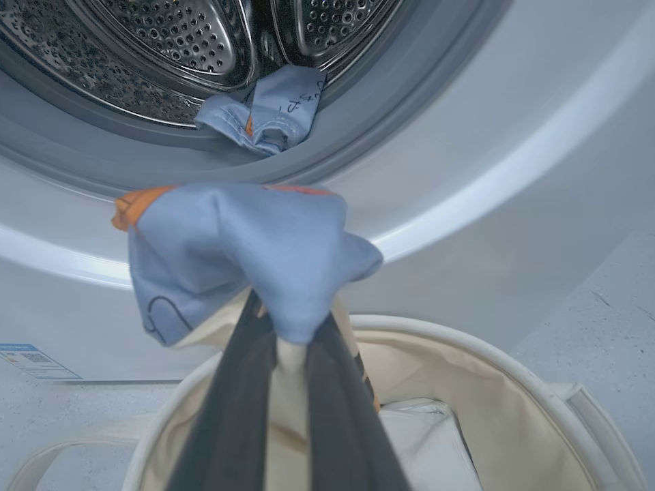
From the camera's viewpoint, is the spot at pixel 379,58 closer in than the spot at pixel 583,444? Yes
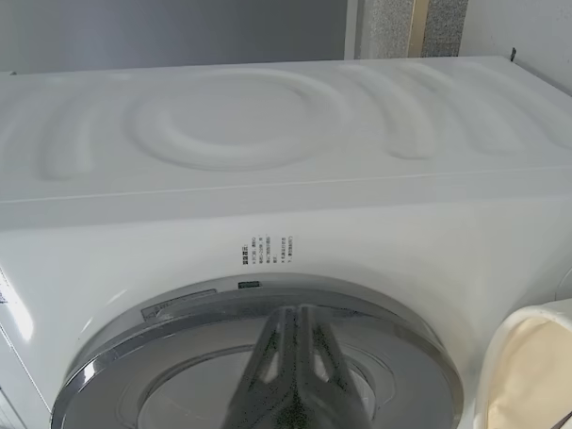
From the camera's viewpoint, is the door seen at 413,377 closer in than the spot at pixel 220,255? No
